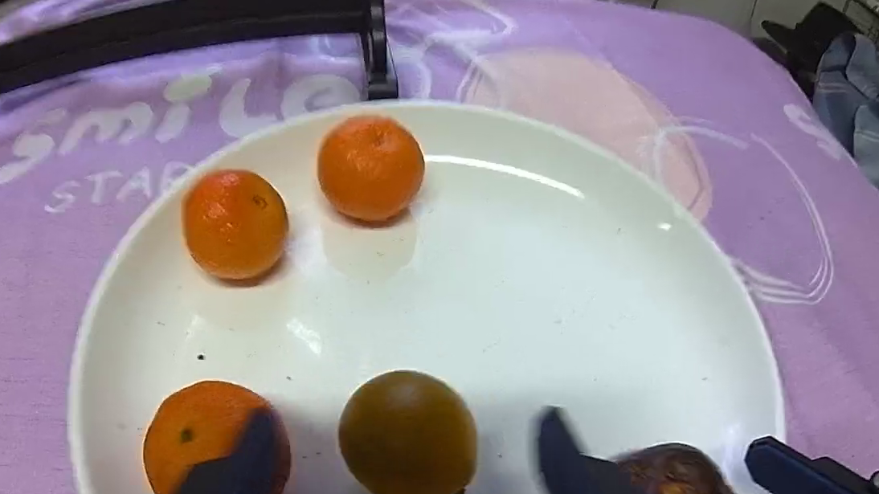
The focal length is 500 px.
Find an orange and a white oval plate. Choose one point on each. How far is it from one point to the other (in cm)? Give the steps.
Orange: at (369, 158), depth ≈ 19.4 cm
White oval plate: at (539, 275), depth ≈ 20.8 cm
Difference in the image plane ≈ 8.6 cm
Depth difference = 20.8 - 19.4 = 1.4 cm
Straight-line distance = √(difference in the image plane² + depth difference²) = √(8.6² + 1.4²) = 8.7 cm
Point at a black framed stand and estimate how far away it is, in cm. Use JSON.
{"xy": [200, 17], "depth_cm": 26.1}
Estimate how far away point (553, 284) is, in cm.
20.5
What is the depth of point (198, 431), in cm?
12.2
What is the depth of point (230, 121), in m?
0.255
